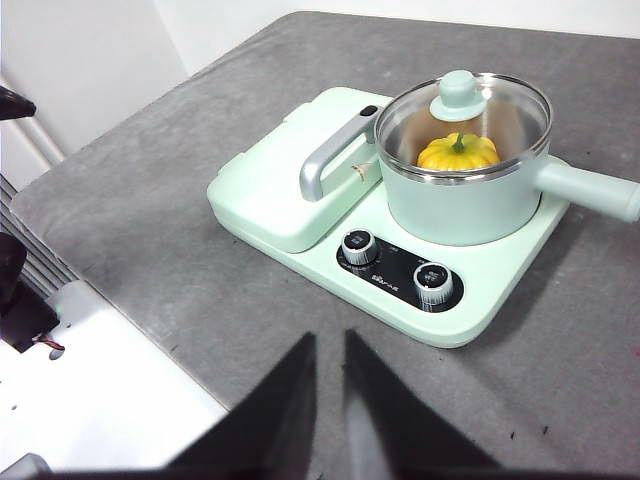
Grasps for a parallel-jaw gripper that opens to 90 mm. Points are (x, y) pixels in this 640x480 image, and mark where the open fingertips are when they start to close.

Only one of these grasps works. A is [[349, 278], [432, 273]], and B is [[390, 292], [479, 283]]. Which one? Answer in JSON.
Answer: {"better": "B", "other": "finger_hits_object"}

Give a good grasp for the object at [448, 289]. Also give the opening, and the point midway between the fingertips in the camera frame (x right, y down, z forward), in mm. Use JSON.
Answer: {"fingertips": [[404, 288], [465, 284]], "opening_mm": 53, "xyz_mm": [95, 43, 404]}

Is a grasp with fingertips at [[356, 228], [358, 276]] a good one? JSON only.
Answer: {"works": true}

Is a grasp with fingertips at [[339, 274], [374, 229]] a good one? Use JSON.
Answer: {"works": false, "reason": "blocked"}

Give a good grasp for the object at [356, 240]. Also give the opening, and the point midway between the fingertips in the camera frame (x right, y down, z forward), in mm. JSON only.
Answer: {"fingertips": [[336, 239], [387, 260]], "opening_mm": 63, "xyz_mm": [33, 11, 453]}

